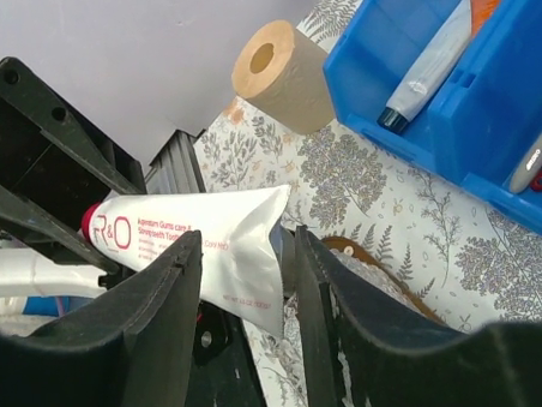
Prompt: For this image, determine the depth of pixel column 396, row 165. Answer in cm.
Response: Estimated at 50.3 centimetres.

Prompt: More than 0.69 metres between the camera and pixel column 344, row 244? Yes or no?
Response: No

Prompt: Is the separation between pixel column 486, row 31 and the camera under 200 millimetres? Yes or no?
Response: No

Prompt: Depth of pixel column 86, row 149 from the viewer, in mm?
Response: Estimated at 253 millimetres.

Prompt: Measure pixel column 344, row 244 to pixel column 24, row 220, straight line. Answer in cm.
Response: Roughly 31.7 centimetres.

